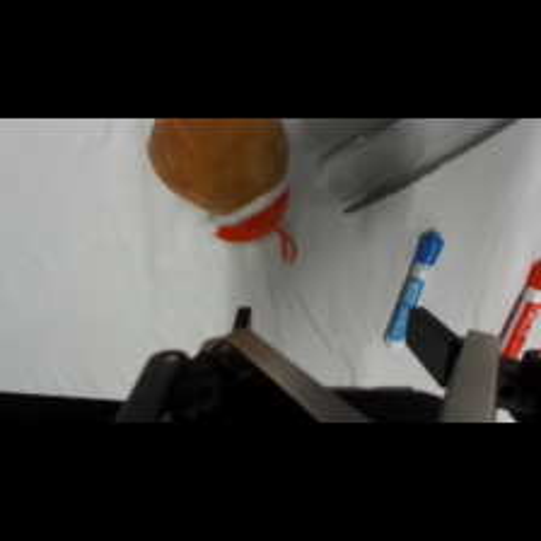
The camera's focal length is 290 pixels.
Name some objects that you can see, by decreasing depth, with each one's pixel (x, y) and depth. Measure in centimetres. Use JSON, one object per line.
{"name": "red marker", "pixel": [527, 310], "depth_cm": 29.2}
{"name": "blue marker", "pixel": [431, 245], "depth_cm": 27.3}
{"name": "black metal tongs", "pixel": [406, 179], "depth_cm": 26.3}
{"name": "brown plush toy", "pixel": [235, 170], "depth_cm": 20.1}

